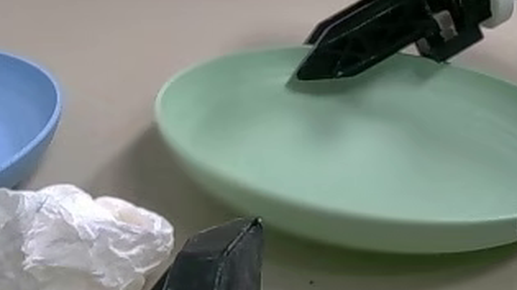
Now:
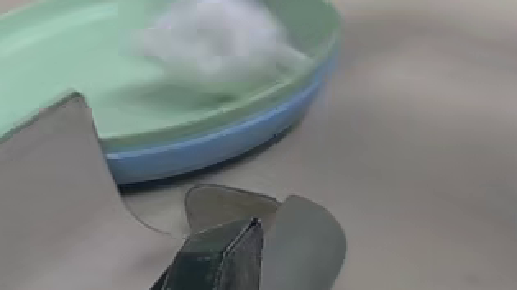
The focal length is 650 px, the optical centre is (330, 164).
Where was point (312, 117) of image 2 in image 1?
hidden
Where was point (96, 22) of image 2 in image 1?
out of view
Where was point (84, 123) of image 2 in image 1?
out of view
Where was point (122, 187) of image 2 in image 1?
out of view
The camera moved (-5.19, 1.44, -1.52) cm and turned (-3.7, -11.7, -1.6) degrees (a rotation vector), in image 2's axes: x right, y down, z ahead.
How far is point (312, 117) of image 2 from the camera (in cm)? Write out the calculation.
Same point in image 1: hidden, so can't triangulate
Depth by eye ~ 28.9 cm
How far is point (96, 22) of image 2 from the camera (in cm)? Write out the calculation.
Same point in image 1: out of view, so can't triangulate
Depth by eye ~ 37.1 cm
